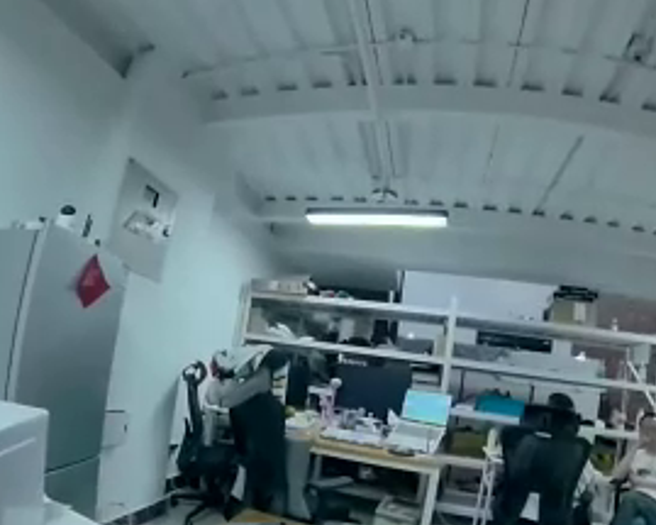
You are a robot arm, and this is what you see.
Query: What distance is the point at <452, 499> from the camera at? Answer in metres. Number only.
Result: 2.90
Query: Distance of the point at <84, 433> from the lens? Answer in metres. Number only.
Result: 1.15
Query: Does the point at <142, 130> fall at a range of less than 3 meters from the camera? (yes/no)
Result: Yes.
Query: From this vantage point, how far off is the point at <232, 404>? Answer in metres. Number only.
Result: 1.54
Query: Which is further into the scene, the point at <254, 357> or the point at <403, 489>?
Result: point at <403, 489>
